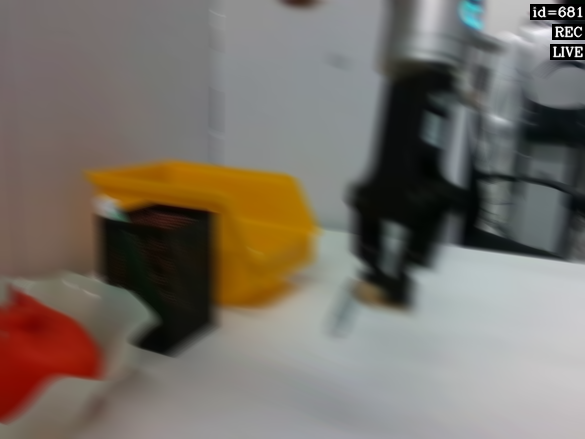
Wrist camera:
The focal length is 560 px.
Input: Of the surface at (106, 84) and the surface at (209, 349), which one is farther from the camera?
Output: the surface at (106, 84)
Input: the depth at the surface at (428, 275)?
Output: 26.8 in
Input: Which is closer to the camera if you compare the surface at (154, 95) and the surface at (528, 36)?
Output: the surface at (154, 95)
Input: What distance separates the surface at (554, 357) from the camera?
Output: 18.9 in
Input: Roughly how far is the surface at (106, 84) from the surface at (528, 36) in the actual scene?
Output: 73.5 in
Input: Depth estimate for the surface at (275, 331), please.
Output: 20.1 in
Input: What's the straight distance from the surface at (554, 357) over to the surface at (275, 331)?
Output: 9.5 in
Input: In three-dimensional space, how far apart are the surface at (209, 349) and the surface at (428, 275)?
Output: 12.6 in
